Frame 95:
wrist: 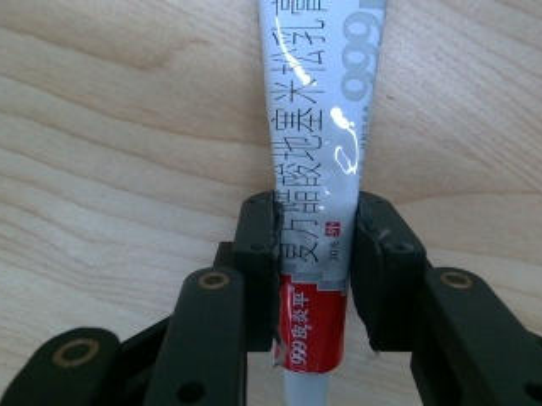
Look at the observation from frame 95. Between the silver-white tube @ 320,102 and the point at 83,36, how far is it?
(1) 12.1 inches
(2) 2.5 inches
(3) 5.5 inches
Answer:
2
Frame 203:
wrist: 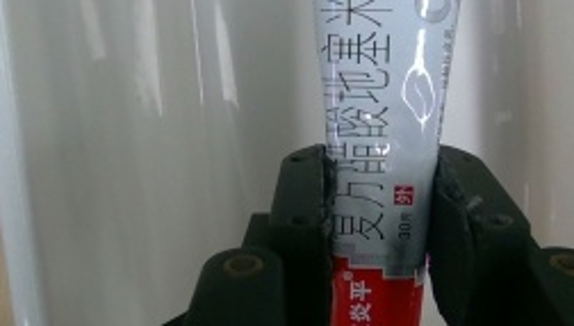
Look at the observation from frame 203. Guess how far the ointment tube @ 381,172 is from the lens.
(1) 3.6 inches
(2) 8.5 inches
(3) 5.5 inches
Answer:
1
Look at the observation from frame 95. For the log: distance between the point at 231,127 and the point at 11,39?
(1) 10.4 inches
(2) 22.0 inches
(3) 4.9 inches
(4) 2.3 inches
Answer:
4
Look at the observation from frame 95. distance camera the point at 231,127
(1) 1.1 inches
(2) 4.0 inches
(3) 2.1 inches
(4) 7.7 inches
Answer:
2
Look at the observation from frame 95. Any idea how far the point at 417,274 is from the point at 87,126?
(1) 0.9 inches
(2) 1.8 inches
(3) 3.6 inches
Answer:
3
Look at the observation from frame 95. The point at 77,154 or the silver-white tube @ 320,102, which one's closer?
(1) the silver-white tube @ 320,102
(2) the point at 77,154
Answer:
1
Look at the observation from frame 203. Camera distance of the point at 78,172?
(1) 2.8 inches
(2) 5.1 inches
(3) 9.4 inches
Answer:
3
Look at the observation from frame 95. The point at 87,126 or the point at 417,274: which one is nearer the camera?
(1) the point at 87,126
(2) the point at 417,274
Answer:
2
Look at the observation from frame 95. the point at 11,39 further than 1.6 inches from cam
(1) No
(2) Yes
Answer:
2
